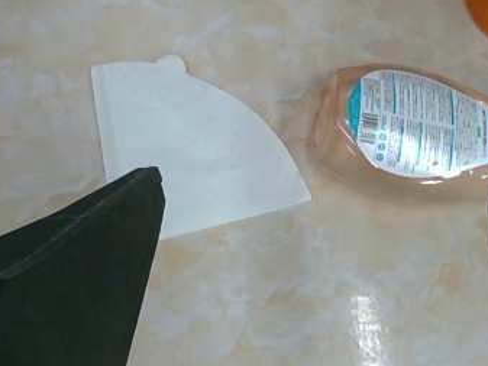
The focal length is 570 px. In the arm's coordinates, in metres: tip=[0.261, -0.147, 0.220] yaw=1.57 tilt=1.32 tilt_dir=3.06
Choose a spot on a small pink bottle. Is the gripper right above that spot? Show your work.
Small pink bottle: at (400, 130)
Where the gripper would land: (216, 289)
Offset right in the picture: about 0.096 m
Offset up in the picture: about 0.089 m
Picture right, in the arm's axes = (cos(yaw), sin(yaw)) = (cos(1.57), sin(1.57)) = (0.001, 1.000)
Picture up, in the arm's axes = (-sin(yaw), cos(yaw)) = (-1.000, 0.001)
Move = offset right * picture right + offset up * picture up = 0.096 * (0.001, 1.000) + 0.089 * (-1.000, 0.001) = (-0.089, 0.096) m
Goal = tip + move = (0.261, -0.147) + (-0.089, 0.096) = (0.172, -0.051) m
Distance to move = sqrt((-0.089)^2 + 0.096^2) = 0.131 m
Lined up (within 0.02 m)? 0.131 >= 0.02, so no
